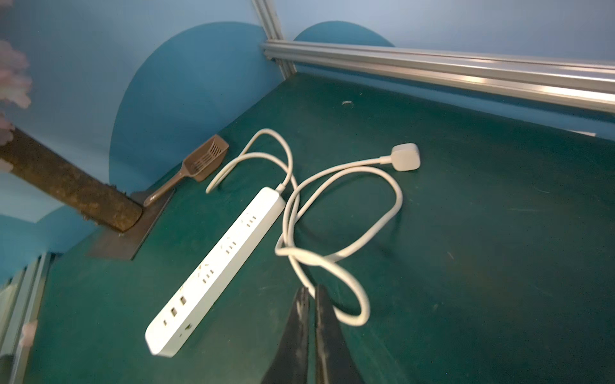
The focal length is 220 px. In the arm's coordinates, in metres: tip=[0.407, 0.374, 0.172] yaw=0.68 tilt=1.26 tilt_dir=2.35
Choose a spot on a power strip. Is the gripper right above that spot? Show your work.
Power strip: at (171, 327)
Where the gripper would land: (359, 360)
Offset right in the image ≈ -0.213 m
Offset up in the image ≈ 0.032 m
Image right, in the arm's axes = (cos(yaw), sin(yaw)) = (cos(0.68), sin(0.68)) = (0.778, 0.629)
Image up, in the arm's axes = (-sin(yaw), cos(yaw)) = (-0.629, 0.778)
Move = offset right × image right + offset up × image up = -0.213 × (0.778, 0.629) + 0.032 × (-0.629, 0.778) = (-0.186, -0.109) m
Goal = tip + move = (0.407, 0.374) + (-0.186, -0.109) = (0.221, 0.265) m
Distance to move = √((-0.186)² + (-0.109)²) = 0.216 m
Lined up (within 0.02 m)? 0.216 ≥ 0.02, so no
